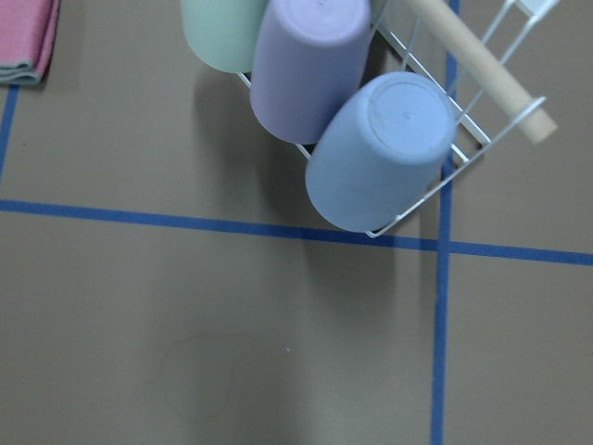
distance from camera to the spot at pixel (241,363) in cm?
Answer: 35.8 centimetres.
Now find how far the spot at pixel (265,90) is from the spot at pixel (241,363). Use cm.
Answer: 22.1 centimetres.
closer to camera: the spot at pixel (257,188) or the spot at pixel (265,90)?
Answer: The spot at pixel (265,90).
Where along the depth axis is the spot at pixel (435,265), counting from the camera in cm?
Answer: 36.6 centimetres.
